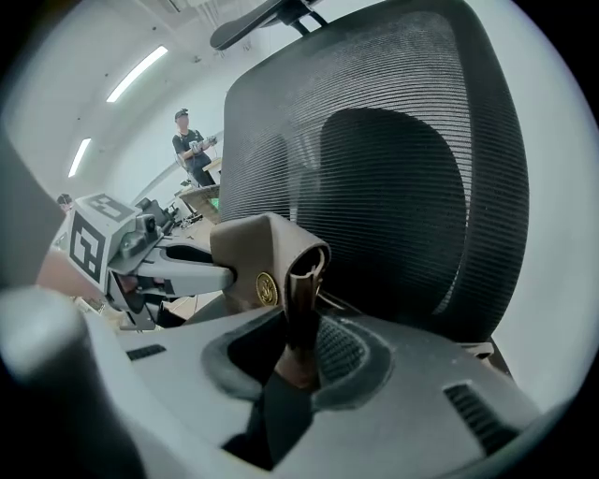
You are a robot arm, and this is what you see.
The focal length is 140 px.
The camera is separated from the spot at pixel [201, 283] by 0.12 meters.
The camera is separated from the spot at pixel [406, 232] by 0.10 meters.
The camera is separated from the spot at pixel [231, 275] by 0.14 meters.
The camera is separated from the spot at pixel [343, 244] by 0.13 meters.
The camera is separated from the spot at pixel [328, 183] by 0.14 meters.
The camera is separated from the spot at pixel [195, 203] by 0.67 meters.
